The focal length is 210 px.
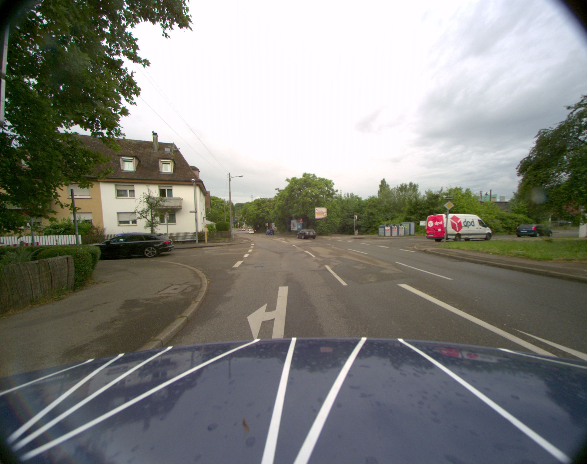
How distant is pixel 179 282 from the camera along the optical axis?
6.53 m

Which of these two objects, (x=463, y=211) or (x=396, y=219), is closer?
(x=463, y=211)

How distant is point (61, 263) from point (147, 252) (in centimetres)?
823

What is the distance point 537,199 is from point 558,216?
1.56m

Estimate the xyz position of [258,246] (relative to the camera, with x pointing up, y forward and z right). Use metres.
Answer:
(-1.37, 19.75, -3.30)

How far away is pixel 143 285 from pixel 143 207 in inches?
795

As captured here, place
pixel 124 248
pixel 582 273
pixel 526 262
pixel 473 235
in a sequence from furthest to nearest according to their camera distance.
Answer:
pixel 473 235 → pixel 124 248 → pixel 526 262 → pixel 582 273

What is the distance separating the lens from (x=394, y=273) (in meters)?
7.52

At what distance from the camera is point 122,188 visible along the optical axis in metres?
21.6

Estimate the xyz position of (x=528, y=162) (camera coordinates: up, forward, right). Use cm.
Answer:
(385, 1146, 1314)

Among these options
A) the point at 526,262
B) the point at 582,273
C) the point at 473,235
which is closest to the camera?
the point at 582,273

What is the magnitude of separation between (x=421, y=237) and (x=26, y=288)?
31984mm

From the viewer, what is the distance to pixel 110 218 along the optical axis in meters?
21.3

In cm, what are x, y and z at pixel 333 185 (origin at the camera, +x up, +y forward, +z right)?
(815, 3642, 707)

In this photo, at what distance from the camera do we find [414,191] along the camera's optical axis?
130 feet

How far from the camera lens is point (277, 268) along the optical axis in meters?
8.76

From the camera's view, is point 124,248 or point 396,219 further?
point 396,219

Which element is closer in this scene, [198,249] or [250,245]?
[198,249]

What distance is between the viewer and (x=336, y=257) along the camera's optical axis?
11.5 m

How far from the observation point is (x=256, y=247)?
18269 millimetres

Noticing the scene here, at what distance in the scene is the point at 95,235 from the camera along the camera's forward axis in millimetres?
19418

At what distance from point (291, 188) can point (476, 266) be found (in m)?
29.7

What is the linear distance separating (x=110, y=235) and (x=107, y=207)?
281cm
